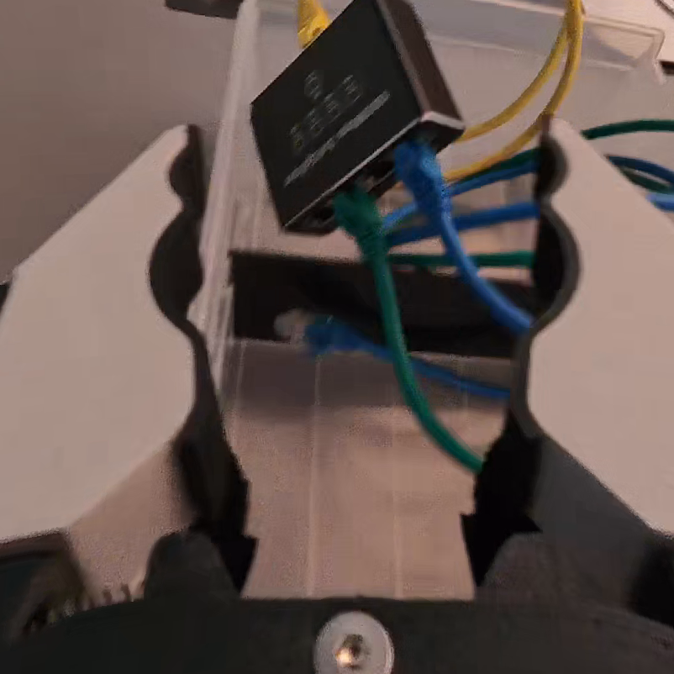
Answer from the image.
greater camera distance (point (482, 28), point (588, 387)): point (482, 28)
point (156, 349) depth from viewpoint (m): 0.084
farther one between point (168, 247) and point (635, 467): point (168, 247)
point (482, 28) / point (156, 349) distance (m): 0.293
